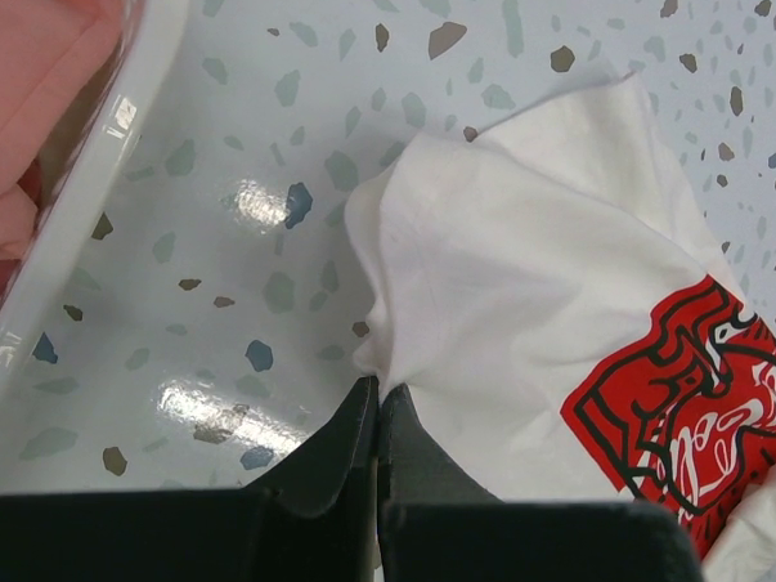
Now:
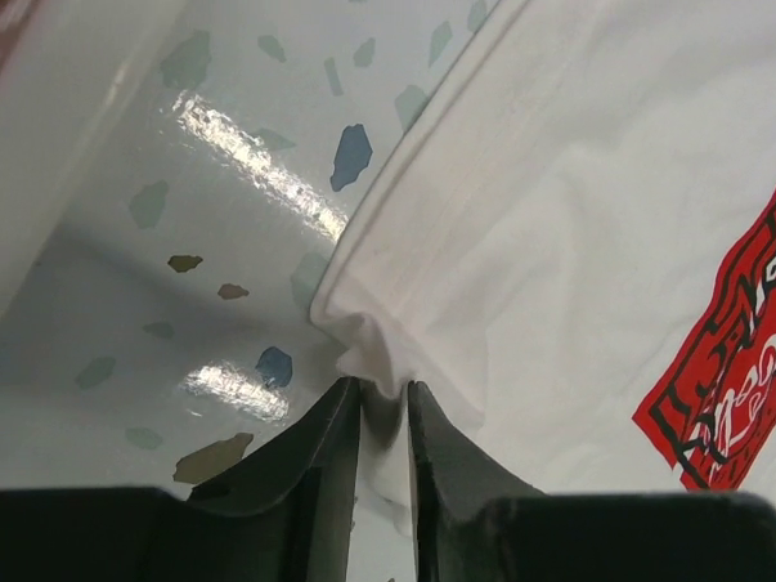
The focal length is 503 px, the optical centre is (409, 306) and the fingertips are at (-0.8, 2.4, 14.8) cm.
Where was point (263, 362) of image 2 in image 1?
[250, 351]
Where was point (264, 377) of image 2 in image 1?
[252, 363]
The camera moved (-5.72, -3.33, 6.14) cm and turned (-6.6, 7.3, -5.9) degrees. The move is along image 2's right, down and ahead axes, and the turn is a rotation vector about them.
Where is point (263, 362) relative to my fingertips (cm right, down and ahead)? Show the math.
Same point in image 1: (250, 351)
Lens distortion: small
Without the rotation = (250, 351) rotated by (6.6, -7.3, 5.9) degrees = (176, 273)
Shift in y = 273 - 362 = -89 px
Pixels from centre = 273 - 306 = -33 px
Depth = (focal length × move down - pixels from centre × move ahead) / shift = (503 × (-3.33) - (-33) × 6.14) / (-89) = (-1674.99 - (-202.62)) / (-89) = -1472.37 / (-89) = 16.5 cm
Right of the camera = (x - centre x) × depth / focal length = (263 - 409) × 16.5 / 503 = -4.8 cm
Down from the camera = (y - centre y) × depth / focal length = (362 - 306) × 16.5 / 503 = 1.8 cm
From the fingertips = (right, down, depth) - fingertips = (-4.8, 1.8, 16.5) - (-0.8, 2.4, 14.8) = (-4.0, -0.6, 1.7) cm
Between the fingers? no
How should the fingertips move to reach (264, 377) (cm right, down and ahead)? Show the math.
Same point in image 1: (252, 363)
Lens distortion: small
Without the rotation = (252, 363) rotated by (6.6, -7.3, 5.9) degrees = (177, 286)
Shift in y = 286 - 377 = -91 px
Pixels from centre = 286 - 306 = -20 px
Depth = (focal length × move down - pixels from centre × move ahead) / shift = (503 × (-3.33) - (-20) × 6.14) / (-91) = (-1674.99 - (-122.8)) / (-91) = -1552.19 / (-91) = 17.1 cm
Right of the camera = (x - centre x) × depth / focal length = (264 - 409) × 17.1 / 503 = -4.9 cm
Down from the camera = (y - centre y) × depth / focal length = (377 - 306) × 17.1 / 503 = 2.4 cm
From the fingertips = (right, down, depth) - fingertips = (-4.9, 2.4, 17.1) - (-0.8, 2.4, 14.8) = (-4.1, 0.0, 2.3) cm
Between the fingers? no
